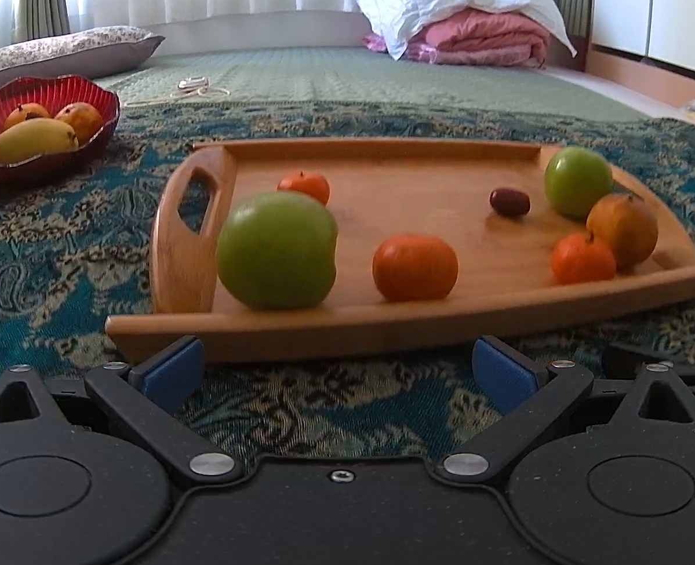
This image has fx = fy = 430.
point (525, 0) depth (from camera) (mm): 1136
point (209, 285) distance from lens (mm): 217
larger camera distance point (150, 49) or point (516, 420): point (150, 49)
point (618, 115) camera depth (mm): 744
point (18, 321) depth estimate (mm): 189
